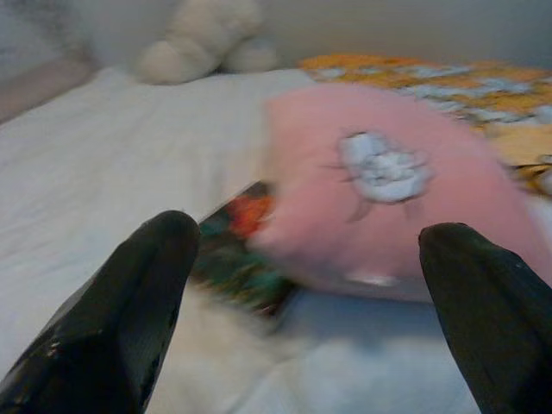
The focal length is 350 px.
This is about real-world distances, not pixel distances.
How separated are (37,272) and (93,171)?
263 mm

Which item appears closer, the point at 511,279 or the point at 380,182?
the point at 511,279

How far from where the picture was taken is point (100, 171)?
0.59m

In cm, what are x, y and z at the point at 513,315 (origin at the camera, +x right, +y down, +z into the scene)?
(4.3, 2.0, 6.3)

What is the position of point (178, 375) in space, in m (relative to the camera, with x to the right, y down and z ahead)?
(-0.084, 0.140, 0.289)

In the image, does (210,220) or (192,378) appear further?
(210,220)

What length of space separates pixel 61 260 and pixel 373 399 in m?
0.36

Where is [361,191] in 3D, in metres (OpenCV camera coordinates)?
(0.067, -0.013, 0.285)

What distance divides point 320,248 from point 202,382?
150 millimetres

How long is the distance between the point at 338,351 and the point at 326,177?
153mm

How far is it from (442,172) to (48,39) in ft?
3.87

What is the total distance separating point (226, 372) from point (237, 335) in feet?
0.11

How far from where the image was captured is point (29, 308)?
337 mm

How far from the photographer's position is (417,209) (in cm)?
27.9

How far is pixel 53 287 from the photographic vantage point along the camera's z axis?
35.9cm

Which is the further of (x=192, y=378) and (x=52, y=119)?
(x=52, y=119)

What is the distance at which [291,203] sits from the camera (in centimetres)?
28.1

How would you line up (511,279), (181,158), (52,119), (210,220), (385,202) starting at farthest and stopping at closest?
(52,119), (181,158), (210,220), (385,202), (511,279)

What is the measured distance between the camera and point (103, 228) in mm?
446

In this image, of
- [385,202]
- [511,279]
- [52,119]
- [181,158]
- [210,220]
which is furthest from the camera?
[52,119]

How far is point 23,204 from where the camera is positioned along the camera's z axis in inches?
19.68

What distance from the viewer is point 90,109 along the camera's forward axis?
92.2 centimetres

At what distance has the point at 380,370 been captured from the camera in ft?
0.97
